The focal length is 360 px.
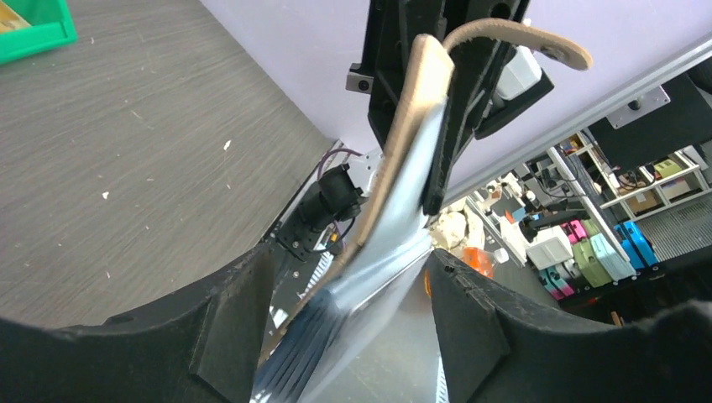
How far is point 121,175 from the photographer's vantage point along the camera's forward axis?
481 mm

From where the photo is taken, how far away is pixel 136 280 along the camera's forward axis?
0.432m

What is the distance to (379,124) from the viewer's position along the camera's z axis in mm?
186

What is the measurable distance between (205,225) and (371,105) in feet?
1.402

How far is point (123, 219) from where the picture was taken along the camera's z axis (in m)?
0.456

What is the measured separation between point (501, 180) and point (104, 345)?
1.466 metres

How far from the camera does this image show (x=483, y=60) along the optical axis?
13.8cm

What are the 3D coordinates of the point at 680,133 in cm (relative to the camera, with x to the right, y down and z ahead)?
(73.1, -15.7, 80.8)

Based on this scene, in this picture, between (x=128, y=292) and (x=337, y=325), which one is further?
(x=128, y=292)

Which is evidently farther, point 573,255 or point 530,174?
point 573,255

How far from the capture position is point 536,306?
0.081 metres

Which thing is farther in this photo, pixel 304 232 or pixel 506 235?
pixel 506 235

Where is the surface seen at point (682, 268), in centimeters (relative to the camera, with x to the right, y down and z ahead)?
(363.4, 71.7, 399.4)

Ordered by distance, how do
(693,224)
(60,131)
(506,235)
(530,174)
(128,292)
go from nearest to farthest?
(128,292)
(60,131)
(530,174)
(506,235)
(693,224)

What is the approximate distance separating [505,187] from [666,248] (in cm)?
421.7

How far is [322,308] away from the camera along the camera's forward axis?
0.114 m

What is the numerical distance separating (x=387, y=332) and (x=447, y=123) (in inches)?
25.62

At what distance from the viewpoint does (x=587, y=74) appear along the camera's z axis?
72.4cm

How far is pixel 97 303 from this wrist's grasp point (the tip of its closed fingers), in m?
0.381

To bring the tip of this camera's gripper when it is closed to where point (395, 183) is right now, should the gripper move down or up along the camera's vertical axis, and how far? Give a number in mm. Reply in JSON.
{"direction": "up", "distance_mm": 24}

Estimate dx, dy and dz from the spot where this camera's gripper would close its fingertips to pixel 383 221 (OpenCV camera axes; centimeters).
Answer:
(1.1, -1.2, -3.8)

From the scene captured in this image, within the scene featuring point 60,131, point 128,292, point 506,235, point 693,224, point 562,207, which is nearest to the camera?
point 128,292

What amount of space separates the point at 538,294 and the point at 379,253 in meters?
4.578

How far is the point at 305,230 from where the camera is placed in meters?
0.674

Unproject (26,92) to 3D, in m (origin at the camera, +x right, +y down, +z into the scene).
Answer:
(-0.408, -0.138, 0.445)

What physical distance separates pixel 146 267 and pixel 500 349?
1.565 feet

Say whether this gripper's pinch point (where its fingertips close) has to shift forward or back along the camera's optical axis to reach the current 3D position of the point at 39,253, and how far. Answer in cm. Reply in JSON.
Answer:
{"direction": "forward", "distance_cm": 22.8}
